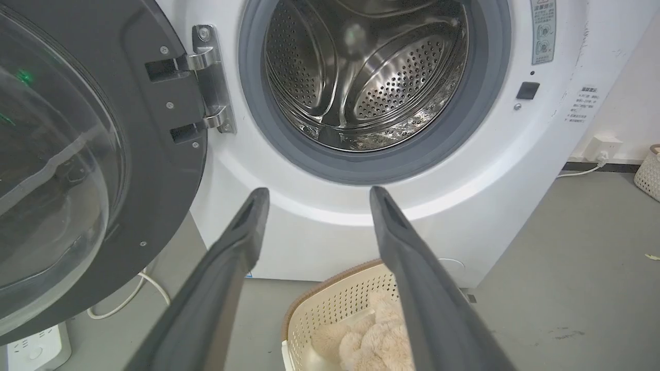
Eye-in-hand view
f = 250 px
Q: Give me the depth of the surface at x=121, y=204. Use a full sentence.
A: The surface at x=121, y=204 sits 11.4 in from the camera.
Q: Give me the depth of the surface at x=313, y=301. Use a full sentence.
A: The surface at x=313, y=301 sits 17.7 in from the camera.
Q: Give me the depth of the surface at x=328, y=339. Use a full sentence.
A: The surface at x=328, y=339 sits 19.9 in from the camera.
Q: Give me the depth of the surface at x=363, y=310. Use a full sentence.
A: The surface at x=363, y=310 sits 21.4 in from the camera.
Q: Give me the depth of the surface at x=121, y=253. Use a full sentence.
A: The surface at x=121, y=253 sits 12.5 in from the camera.
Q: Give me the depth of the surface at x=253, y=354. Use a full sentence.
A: The surface at x=253, y=354 sits 19.5 in from the camera.
